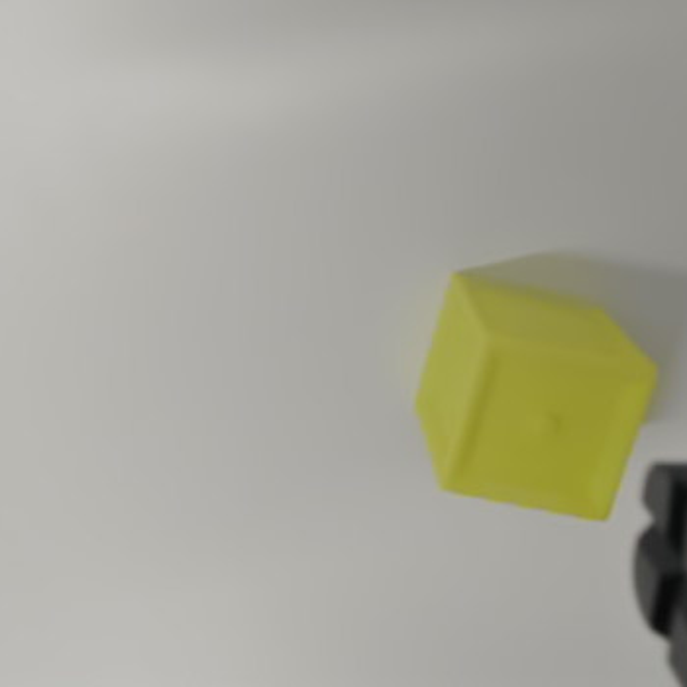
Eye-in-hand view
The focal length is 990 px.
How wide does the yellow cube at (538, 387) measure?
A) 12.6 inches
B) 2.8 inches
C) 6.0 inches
B) 2.8 inches
